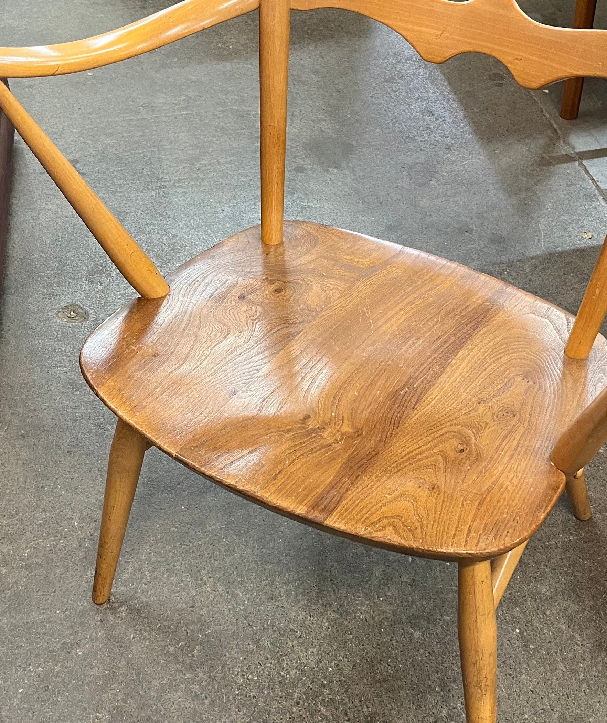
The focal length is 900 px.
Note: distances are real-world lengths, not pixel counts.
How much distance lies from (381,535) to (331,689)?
0.44 metres

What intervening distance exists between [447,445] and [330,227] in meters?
0.38

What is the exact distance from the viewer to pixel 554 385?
90 cm

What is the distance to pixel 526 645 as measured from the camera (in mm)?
1155

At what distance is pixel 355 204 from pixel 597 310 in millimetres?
1012

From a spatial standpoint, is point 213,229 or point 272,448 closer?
point 272,448

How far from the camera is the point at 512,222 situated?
5.90 ft

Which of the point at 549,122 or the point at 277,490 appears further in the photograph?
the point at 549,122

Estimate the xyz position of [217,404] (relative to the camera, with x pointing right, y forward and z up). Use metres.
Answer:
(-0.08, 0.88, -0.04)

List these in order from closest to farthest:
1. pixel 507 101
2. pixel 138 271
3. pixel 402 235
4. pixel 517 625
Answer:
pixel 138 271 < pixel 517 625 < pixel 402 235 < pixel 507 101

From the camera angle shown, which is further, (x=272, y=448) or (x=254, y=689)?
(x=254, y=689)

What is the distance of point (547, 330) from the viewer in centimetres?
96

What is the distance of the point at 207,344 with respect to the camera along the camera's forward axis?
94 cm

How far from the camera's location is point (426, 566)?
1244 mm

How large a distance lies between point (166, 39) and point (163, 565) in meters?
0.70

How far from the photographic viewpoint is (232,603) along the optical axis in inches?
47.6

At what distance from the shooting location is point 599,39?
0.84 m

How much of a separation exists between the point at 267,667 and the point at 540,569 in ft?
1.29

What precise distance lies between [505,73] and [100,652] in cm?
171

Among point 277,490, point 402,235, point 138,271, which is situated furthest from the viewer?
point 402,235

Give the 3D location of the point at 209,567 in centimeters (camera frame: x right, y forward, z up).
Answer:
(-13, 125, -28)

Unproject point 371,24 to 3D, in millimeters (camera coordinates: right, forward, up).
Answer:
(186, 2427, 917)

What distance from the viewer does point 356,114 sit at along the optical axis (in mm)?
2107
